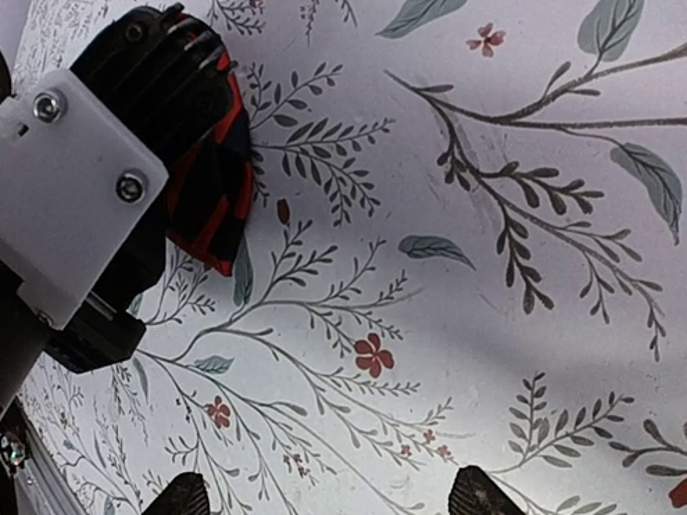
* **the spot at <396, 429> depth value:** 5.6 in.
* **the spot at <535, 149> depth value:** 4.6 in.
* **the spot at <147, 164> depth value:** 4.1 in.
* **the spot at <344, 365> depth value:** 6.1 in.
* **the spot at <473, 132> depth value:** 5.0 in.
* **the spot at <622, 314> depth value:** 4.0 in.
